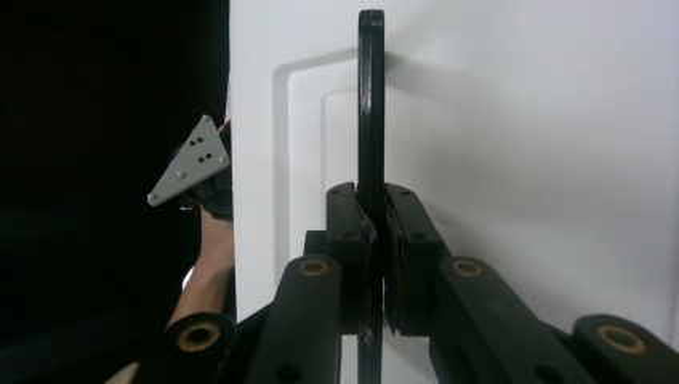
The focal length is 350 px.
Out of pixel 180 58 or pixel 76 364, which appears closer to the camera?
pixel 180 58

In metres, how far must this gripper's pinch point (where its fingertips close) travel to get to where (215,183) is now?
0.239

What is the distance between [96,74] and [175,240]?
1.829ft

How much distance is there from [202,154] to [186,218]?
970mm

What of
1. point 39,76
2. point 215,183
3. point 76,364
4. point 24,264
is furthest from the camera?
point 76,364

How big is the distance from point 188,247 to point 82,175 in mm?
405

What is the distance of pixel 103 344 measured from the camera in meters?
1.159

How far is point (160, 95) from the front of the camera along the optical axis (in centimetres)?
99.9

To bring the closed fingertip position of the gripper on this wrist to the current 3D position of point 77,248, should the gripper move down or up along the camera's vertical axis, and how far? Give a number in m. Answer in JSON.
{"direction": "down", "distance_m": 0.159}

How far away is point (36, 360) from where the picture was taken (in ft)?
3.424

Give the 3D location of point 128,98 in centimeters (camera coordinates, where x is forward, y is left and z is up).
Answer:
(94.9, 57.6, 25.6)

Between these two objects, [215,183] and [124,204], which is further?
[124,204]

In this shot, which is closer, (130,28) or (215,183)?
(215,183)

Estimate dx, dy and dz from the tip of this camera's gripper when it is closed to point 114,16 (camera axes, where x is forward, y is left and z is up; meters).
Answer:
(0.752, 0.571, 0.445)

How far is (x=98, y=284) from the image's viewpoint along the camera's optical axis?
42.17 inches

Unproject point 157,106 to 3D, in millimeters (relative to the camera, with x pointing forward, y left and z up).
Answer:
(1003, 524, 247)

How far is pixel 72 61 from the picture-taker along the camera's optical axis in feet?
2.777

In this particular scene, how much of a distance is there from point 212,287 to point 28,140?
2.576 ft

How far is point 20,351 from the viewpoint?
3.293ft

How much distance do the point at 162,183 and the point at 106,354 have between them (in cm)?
123.5

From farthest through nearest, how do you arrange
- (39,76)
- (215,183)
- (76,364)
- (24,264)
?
(76,364)
(24,264)
(39,76)
(215,183)

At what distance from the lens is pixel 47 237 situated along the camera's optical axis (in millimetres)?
939

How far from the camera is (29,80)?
812mm

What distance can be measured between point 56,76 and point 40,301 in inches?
25.03

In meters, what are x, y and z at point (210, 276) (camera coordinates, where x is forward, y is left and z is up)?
(0.405, 0.150, -0.099)

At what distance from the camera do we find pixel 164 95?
3.291 ft
